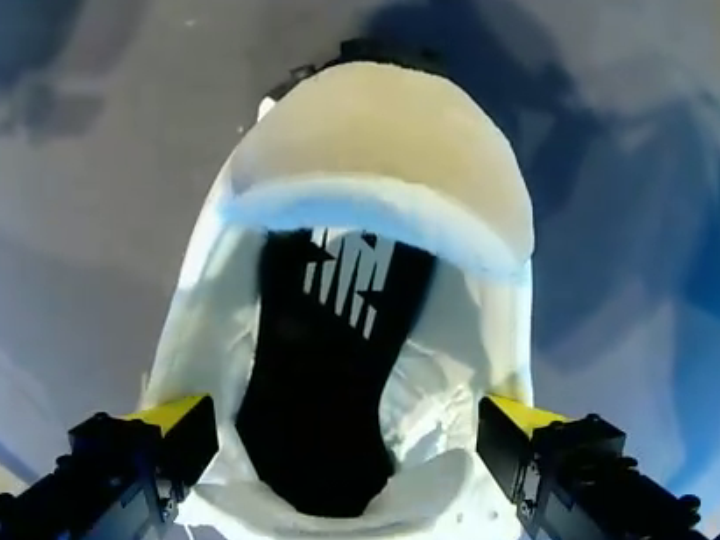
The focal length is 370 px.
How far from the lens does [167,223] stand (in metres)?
0.16

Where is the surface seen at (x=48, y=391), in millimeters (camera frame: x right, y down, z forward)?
(-255, 102, 210)

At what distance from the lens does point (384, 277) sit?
13.0 centimetres

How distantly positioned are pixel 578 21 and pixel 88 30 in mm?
252

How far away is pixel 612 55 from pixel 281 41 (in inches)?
6.44

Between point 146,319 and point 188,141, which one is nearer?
point 188,141

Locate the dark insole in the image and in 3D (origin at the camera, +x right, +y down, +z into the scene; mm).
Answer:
(321, 362), at (-14, 34, 135)

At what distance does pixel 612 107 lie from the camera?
0.14 m

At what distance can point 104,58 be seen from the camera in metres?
0.13

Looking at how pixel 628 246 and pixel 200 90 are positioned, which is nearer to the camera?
pixel 200 90

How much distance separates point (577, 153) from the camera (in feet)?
0.50

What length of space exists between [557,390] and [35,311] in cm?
35.6

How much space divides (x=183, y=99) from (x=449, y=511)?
7.85 inches

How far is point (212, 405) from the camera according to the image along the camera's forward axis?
4.14 inches

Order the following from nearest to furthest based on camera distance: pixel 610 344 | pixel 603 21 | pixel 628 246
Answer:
pixel 603 21, pixel 628 246, pixel 610 344

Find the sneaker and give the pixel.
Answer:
(358, 213)

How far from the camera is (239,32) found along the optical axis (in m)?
0.13

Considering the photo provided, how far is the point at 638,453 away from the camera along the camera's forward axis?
0.24 m

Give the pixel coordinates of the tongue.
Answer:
(377, 142)

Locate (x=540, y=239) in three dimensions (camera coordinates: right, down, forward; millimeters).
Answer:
(89, -15, 167)
